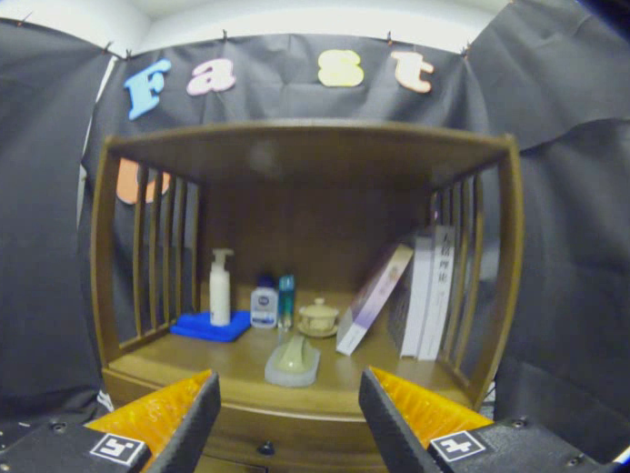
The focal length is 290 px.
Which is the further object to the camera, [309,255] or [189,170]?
[309,255]

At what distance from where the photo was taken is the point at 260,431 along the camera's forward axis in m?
0.288

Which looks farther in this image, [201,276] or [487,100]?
[487,100]

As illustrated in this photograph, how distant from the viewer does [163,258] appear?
555mm

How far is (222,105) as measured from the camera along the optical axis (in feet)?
3.164

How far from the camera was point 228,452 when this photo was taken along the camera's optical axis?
0.936 feet

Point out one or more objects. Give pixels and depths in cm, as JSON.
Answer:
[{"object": "countertop", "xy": [234, 369], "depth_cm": 40.0}, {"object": "blue cloth", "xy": [204, 328], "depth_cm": 52.4}, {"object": "brown wooden cabinet", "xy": [302, 154], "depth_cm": 41.5}, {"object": "white pump bottle", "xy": [219, 286], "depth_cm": 58.8}, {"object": "lidded cup", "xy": [320, 317], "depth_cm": 57.0}, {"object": "small dark knob", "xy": [265, 447], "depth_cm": 28.4}]

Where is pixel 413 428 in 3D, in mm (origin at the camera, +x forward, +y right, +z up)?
(80, 39, -79)

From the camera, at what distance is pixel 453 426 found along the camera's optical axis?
0.076 m

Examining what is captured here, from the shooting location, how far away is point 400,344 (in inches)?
19.69

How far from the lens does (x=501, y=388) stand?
719 millimetres

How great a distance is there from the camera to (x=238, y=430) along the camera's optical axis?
28.9cm

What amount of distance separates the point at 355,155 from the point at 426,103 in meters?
0.827

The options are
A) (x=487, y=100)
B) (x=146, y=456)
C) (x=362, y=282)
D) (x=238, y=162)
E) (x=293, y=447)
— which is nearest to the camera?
(x=146, y=456)

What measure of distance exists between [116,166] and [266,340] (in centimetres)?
46.2

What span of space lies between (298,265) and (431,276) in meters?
0.303

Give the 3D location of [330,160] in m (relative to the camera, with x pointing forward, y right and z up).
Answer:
(0.444, 0.026, 0.136)

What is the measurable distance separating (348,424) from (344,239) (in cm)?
44.8
